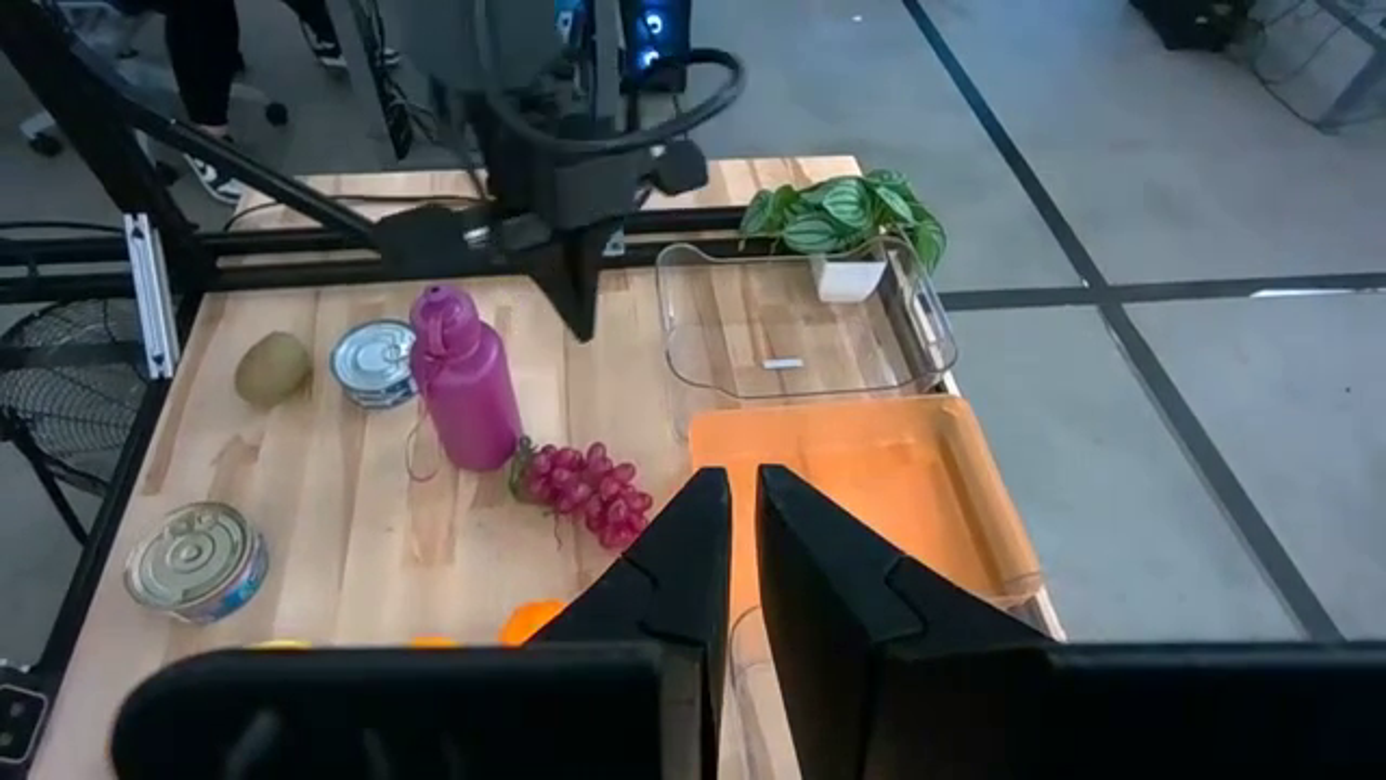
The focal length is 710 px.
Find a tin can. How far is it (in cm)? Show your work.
Pixel: (200, 564)
Opposite edges: (160, 530), (238, 608)
Apparent size = √((238 − 160)² + (608 − 530)²) = 110 px
Real size ≈ 8.5 cm
Distance = focal length × real size ÷ apparent size = 710 × 8.5 ÷ 110 = 54.9 cm
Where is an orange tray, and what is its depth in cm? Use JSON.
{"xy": [893, 453], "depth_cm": 66.3}
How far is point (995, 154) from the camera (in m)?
2.37
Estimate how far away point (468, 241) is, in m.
0.36
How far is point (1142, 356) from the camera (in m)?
1.86
